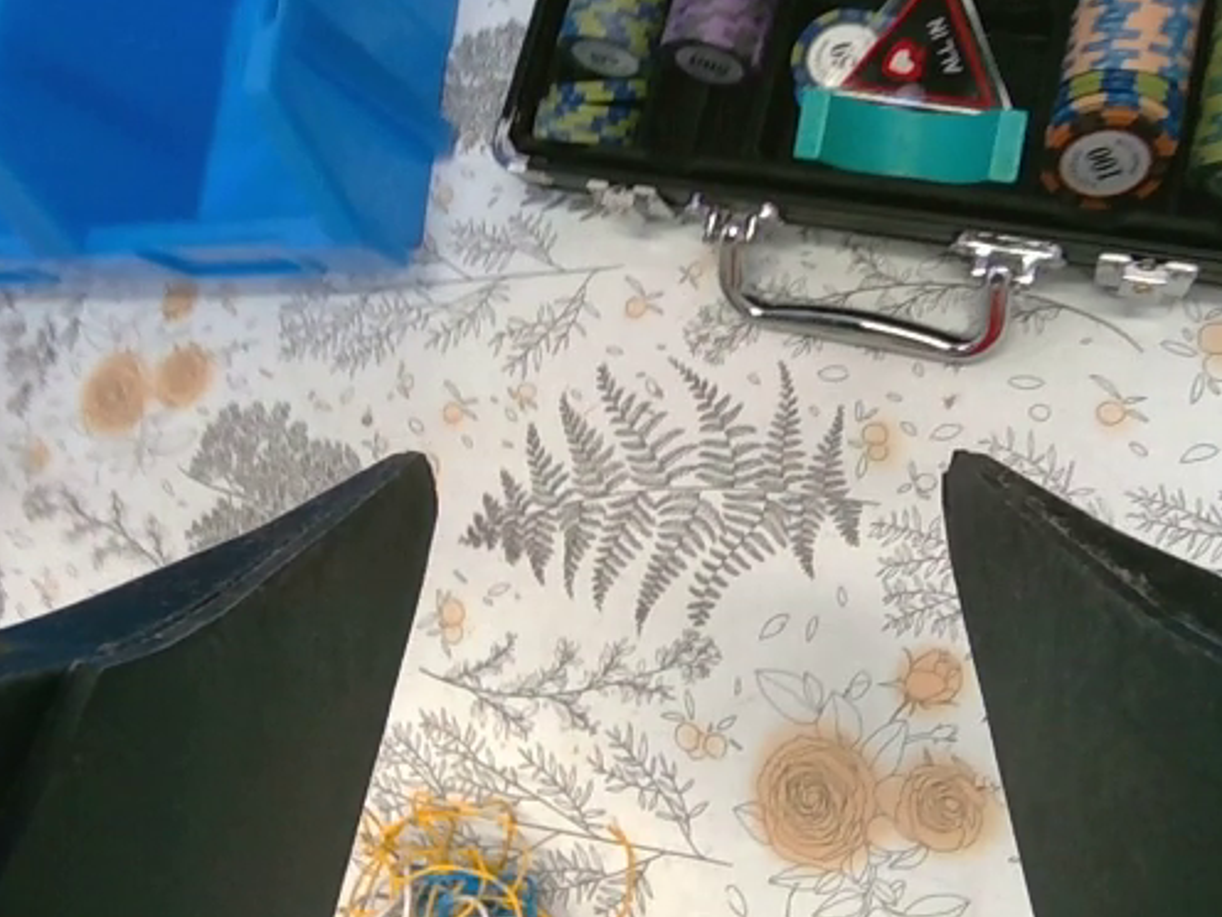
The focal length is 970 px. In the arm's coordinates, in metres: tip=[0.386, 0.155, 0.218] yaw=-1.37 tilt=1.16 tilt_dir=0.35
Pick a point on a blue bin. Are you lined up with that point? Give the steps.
Blue bin: pixel (198, 35)
Where the gripper would land if it went straight down: (878, 556)
Error right in the picture ≈ -0.308 m
Error up in the picture ≈ 0.246 m
Picture right, in the arm's axes = (cos(yaw), sin(yaw)) = (cos(-1.37), sin(-1.37)) = (0.199, -0.980)
Picture up, in the arm's axes = (-sin(yaw), cos(yaw)) = (0.980, 0.199)
Move = error right × picture right + error up × picture up = -0.308 × (0.199, -0.980) + 0.246 × (0.980, 0.199) = (0.180, 0.351) m
Target = tip + move = (0.386, 0.155) + (0.180, 0.351) = (0.566, 0.506) m
Length of the move = √(0.180² + 0.351²) = 0.394 m
Lined up (within 0.02 m)? 0.394 ≥ 0.02, so no
